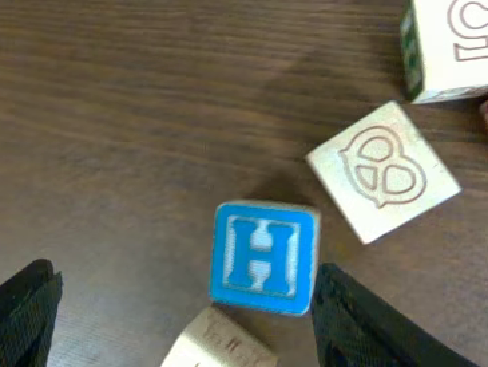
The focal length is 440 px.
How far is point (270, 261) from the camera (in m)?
0.131
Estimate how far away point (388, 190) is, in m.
0.123
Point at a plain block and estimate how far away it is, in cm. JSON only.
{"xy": [387, 178], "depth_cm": 12.4}
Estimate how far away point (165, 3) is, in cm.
19.1
